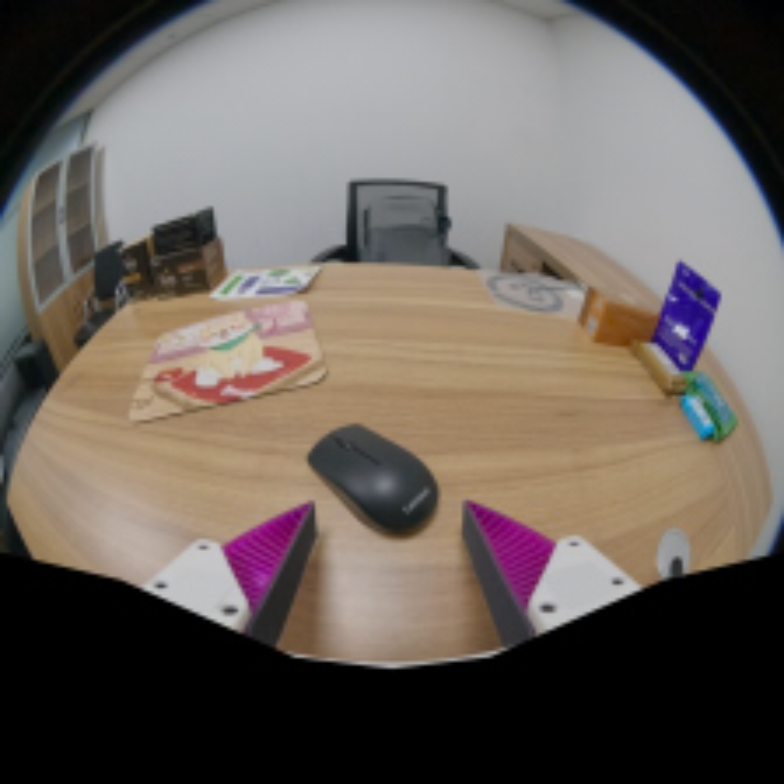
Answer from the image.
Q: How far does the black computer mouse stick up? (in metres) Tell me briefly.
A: It stands 0.033 metres high.
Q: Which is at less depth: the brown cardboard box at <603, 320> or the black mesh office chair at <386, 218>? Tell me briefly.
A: The brown cardboard box.
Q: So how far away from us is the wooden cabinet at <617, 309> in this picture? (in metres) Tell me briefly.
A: 0.376 metres.
